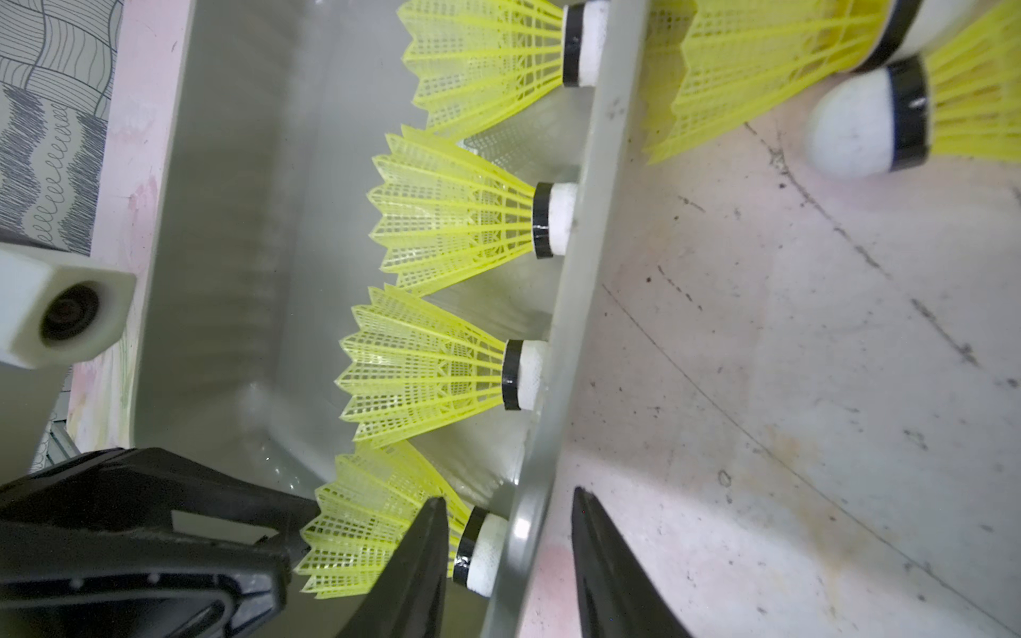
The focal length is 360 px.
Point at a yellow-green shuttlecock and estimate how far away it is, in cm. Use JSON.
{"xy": [466, 218], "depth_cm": 12.8}
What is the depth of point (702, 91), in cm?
9.4
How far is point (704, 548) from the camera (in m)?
0.12
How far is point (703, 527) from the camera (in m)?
0.12
